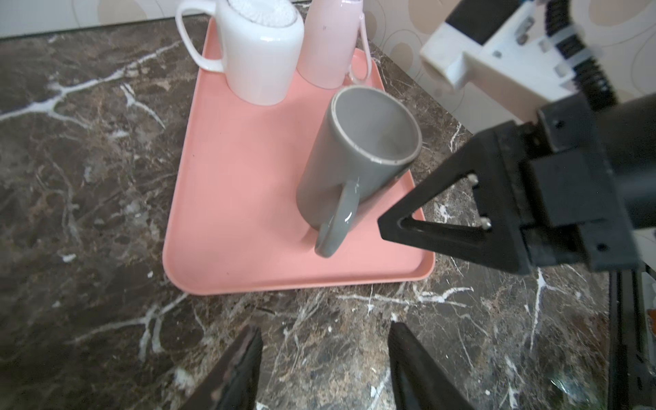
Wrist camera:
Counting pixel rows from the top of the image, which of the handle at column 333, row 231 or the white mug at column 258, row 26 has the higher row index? the handle
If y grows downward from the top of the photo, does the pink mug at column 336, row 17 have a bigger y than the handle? no
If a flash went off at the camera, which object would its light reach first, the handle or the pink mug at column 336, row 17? the handle
